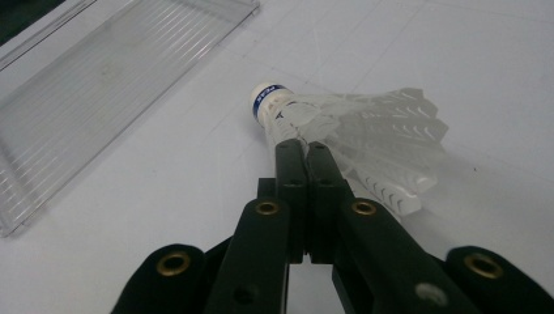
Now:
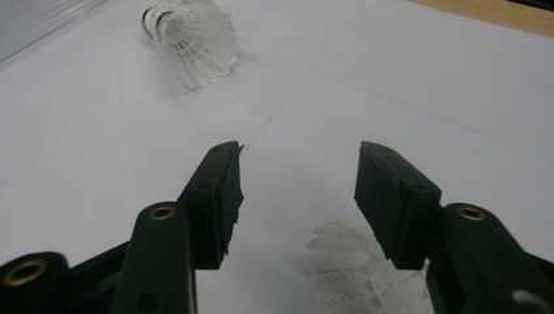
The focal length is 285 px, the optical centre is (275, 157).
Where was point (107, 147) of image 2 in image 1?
out of view
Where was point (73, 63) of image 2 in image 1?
[167, 167]
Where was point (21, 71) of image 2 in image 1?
[108, 179]
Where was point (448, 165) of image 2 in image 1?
out of view
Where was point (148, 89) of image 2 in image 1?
hidden
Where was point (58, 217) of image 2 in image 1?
out of view
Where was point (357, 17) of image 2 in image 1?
out of view
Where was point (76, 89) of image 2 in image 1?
[171, 221]
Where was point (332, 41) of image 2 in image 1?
out of view
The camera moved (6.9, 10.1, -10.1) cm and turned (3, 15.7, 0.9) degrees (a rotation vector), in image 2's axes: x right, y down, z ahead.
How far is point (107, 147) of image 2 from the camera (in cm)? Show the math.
In image 1: out of view, so can't triangulate
Depth by eye ≈ 20.2 cm
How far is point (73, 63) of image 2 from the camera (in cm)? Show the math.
In image 1: (167, 167)
Lens distortion: small
Corrected for the turn = (167, 167) rotated by (-3, -15.7, -0.9) degrees = (64, 188)
Shift in y = 188 - 63 = 125 px
Pixels from centre = 188 - 157 = 31 px
Depth = (focal length × move down - pixels from centre × move ahead) / shift = (285 × 10.1 - 31 × (-10.1)) / 125 = (2878.5 - (-313.1)) / 125 = 3191.6 / 125 = 25.5 cm
